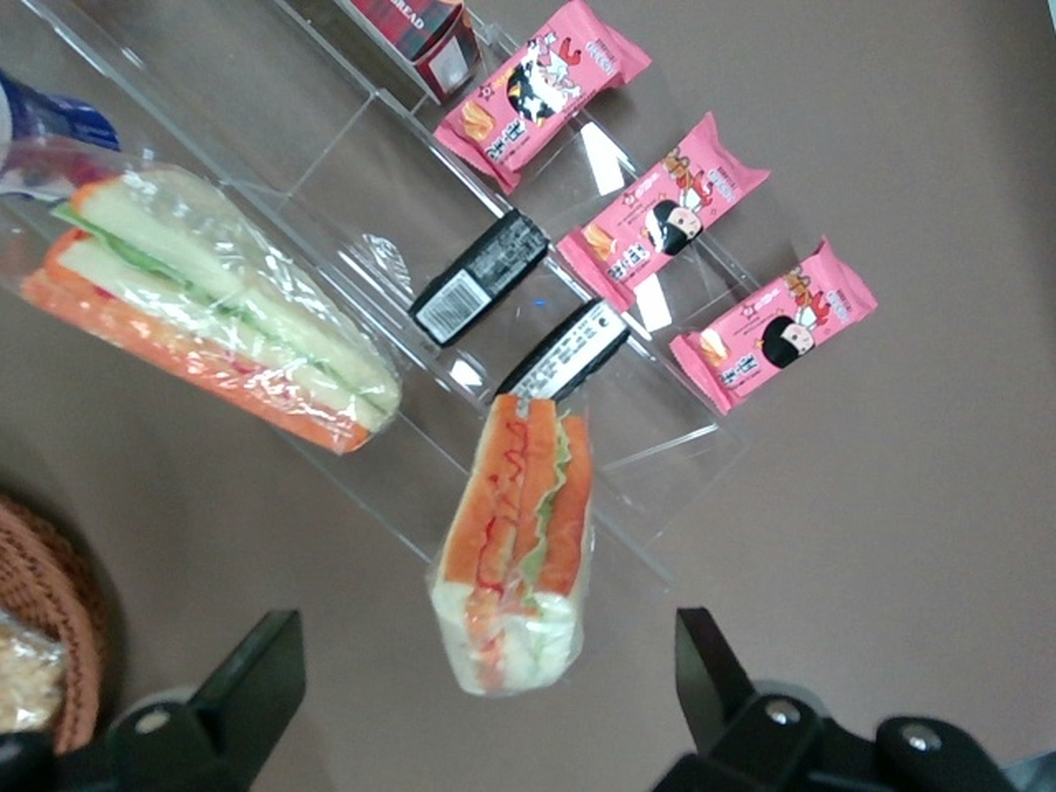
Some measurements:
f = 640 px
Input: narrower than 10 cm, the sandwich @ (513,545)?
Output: yes
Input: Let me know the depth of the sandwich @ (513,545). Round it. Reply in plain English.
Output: From the viewpoint of this photo, the sandwich @ (513,545) is 9 in away.
